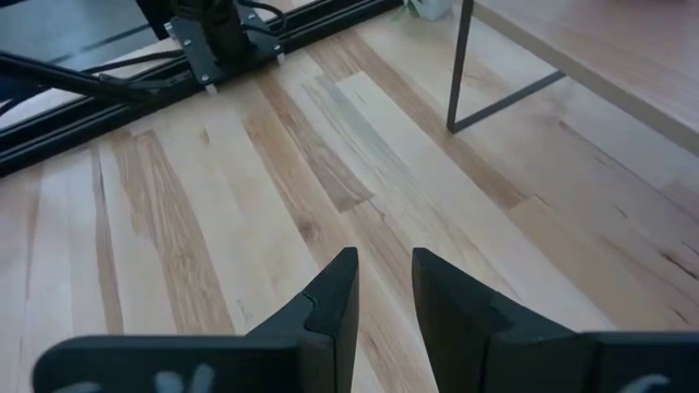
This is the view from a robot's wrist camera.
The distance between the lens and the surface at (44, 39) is 230.2 cm.
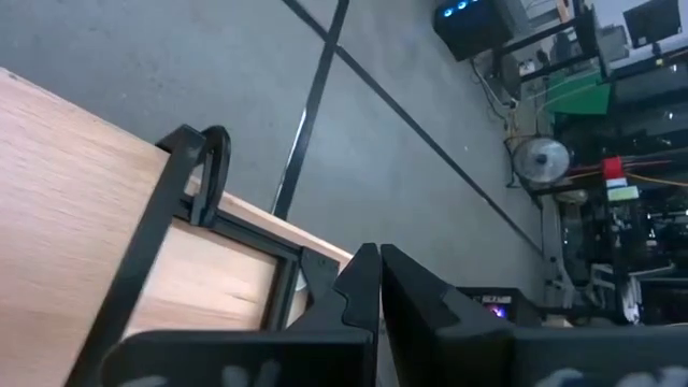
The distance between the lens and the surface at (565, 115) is 441.8 cm.
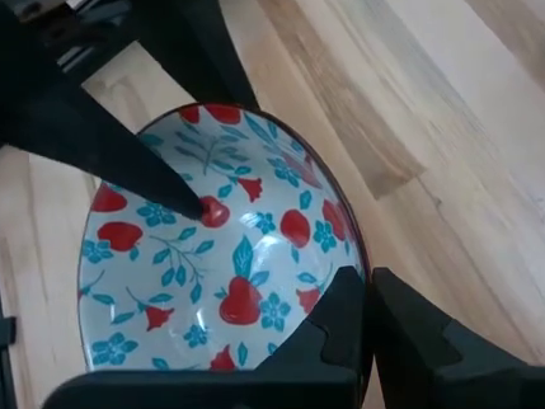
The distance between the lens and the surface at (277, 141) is 12.8 cm.
